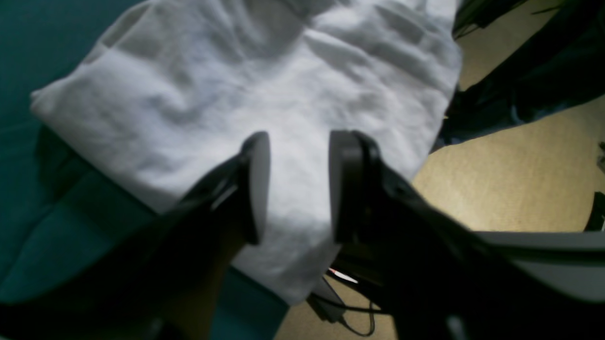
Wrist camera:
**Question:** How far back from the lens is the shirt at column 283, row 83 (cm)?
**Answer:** It's roughly 20.4 centimeters from the lens.

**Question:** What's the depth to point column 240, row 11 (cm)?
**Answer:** It's 19.8 centimeters away.

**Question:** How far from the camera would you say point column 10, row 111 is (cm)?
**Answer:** Looks like 18.4 centimeters.

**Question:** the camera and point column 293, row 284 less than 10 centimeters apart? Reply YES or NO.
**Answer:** NO

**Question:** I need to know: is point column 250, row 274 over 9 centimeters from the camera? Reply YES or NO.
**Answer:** YES

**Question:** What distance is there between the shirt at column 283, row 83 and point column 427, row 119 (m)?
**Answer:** roughly 0.112 meters

